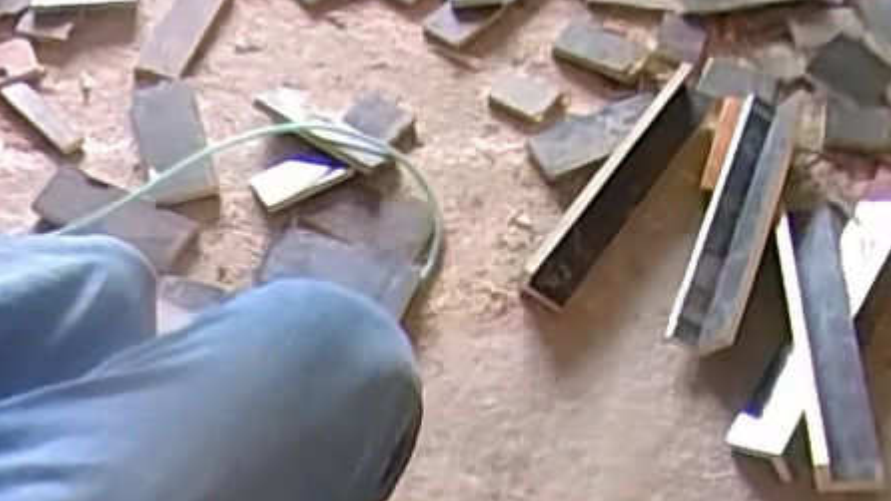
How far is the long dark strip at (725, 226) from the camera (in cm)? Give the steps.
Opposite edges: (787, 98), (700, 356)
Physical size ~ 32.5 cm
Size in the image = sqrt((787 - 700)**2 + (356 - 98)**2) = 272 px
Focal length ~ 1140 px
Depth = focal length * physical size / size in the image = 1140 * 32.5 / 272 = 136.2 cm
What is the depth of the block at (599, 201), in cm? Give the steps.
Opposite edges: (694, 66), (525, 293)
Physical size ~ 34.5 cm
Size in the image = sqrt((694 - 525)**2 + (293 - 66)**2) = 283 px
Depth = focal length * physical size / size in the image = 1140 * 34.5 / 283 = 139.0 cm
